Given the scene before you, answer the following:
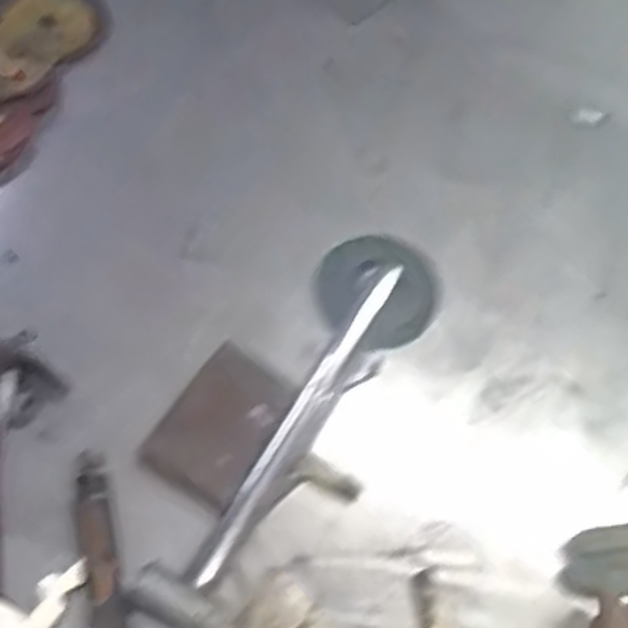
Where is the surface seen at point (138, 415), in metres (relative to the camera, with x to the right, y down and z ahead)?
(-0.131, 0.077, 0.669)

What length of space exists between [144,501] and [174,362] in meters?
0.12

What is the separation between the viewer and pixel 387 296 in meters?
0.68

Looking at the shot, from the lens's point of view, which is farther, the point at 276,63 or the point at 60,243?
the point at 276,63

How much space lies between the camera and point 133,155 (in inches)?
30.14

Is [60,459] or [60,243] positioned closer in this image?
[60,459]

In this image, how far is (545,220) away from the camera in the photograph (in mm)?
779

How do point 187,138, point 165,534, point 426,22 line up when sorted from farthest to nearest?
point 426,22, point 187,138, point 165,534

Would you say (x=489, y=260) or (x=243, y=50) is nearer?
(x=489, y=260)

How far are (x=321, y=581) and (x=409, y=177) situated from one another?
0.35 meters

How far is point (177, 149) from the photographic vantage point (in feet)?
2.52

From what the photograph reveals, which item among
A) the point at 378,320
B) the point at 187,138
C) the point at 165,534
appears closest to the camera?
the point at 165,534

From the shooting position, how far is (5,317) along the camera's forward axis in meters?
0.69

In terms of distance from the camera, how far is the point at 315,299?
71.5 centimetres

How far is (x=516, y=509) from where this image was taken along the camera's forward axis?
0.66 meters

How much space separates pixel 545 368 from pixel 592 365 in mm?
38

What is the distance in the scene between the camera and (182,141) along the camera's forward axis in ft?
2.54

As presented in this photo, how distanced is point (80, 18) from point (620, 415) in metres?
0.57

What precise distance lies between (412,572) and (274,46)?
48.0 centimetres

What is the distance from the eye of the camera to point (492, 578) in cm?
62.6

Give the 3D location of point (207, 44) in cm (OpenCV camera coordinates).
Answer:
(-9.5, -23.6, 83.3)

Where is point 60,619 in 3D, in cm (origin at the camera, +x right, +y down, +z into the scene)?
(-16.6, 19.9, 56.8)

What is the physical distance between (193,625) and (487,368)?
0.977 ft
